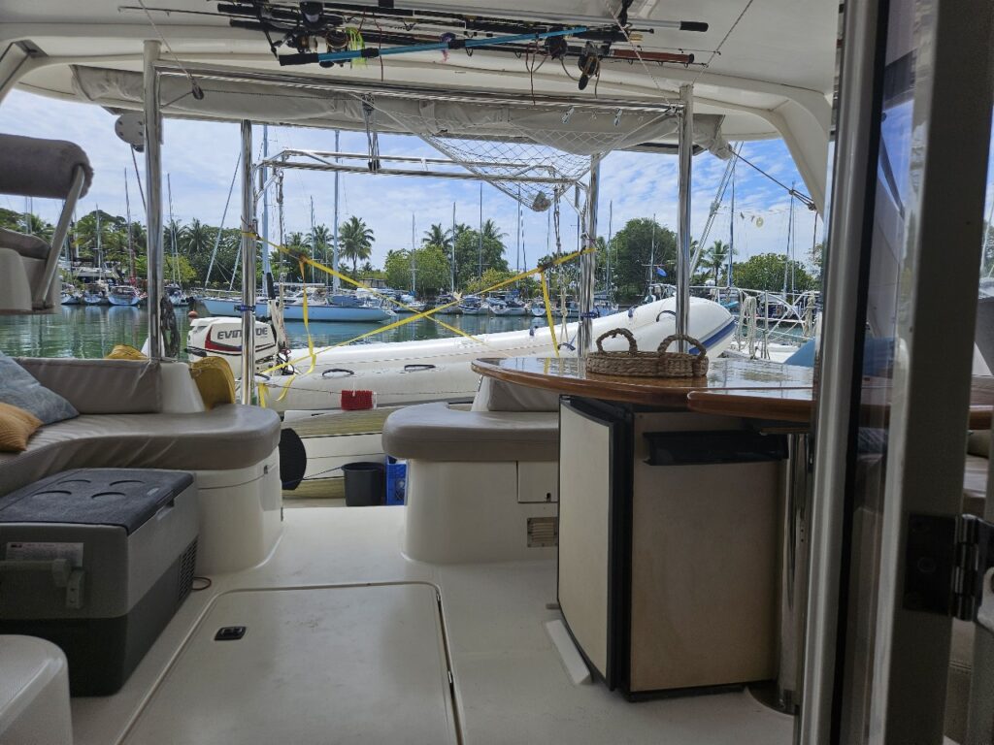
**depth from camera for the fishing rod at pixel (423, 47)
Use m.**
3.052 meters.

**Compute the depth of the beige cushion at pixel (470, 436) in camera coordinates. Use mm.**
2778 millimeters.

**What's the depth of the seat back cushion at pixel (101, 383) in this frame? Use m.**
3.193 meters.

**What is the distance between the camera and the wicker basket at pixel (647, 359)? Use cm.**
205.6 centimeters.

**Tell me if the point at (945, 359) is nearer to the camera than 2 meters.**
Yes.

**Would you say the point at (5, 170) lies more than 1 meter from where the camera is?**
Yes.

